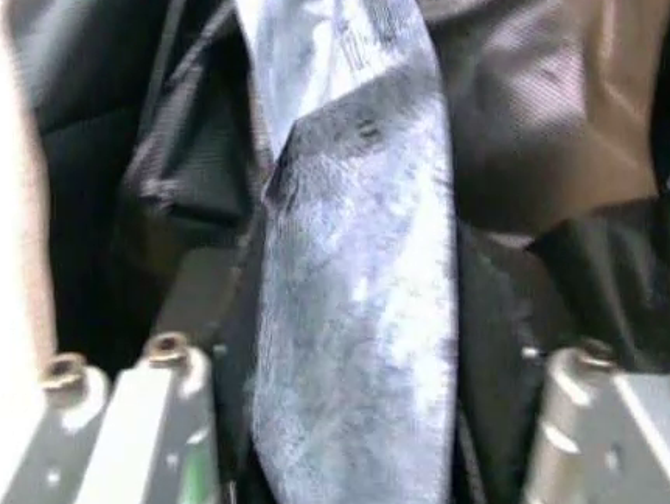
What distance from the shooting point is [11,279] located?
0.582ft

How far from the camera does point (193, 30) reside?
145mm

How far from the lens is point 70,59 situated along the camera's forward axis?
0.123 metres

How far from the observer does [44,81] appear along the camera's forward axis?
11.9 centimetres

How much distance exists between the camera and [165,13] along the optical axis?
0.475 ft

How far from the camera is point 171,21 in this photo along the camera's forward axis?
146 millimetres

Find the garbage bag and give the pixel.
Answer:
(350, 338)
